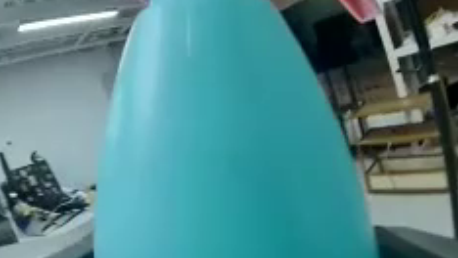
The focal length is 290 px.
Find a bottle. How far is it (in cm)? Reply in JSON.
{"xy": [235, 249], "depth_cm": 6.5}
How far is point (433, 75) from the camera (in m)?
1.195
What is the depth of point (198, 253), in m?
0.065
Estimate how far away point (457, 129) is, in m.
2.255
